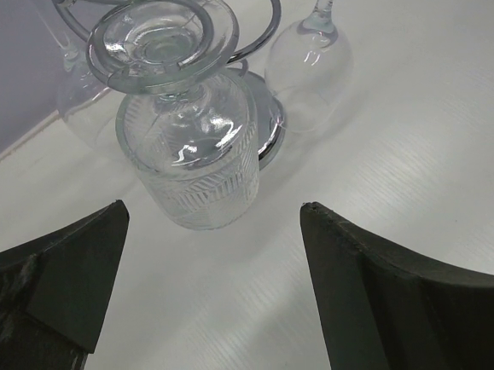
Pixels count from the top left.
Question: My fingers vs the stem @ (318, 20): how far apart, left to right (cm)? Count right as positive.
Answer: 7.9

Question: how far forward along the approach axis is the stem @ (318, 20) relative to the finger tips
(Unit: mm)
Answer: 166

